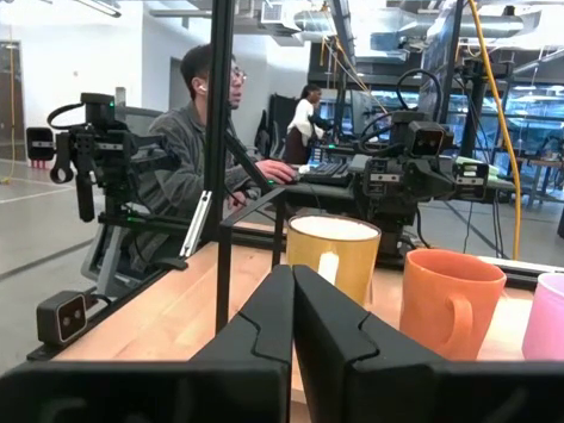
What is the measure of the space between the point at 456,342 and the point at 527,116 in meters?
6.036

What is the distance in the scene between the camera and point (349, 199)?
116.9 cm

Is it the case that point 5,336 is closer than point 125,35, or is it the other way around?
point 5,336

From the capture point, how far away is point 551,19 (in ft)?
16.126

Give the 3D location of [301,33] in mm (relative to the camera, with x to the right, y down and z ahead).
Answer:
(244, -2351, 5118)

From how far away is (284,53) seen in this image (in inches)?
206.87

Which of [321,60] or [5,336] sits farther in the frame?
[321,60]

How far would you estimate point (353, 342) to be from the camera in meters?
0.065

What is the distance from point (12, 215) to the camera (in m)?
3.816

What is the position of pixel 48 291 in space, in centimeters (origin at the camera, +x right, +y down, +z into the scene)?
(-154.8, 52.9, 244.4)

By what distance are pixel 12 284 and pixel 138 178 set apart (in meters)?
2.226

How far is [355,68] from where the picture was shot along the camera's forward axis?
16.848ft

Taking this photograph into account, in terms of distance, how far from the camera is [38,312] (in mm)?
394

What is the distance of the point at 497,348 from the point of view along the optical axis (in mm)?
502

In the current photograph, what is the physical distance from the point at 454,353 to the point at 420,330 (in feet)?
0.120

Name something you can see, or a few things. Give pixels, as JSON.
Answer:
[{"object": "person", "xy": [193, 128]}]

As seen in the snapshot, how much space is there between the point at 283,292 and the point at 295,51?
5.626 m
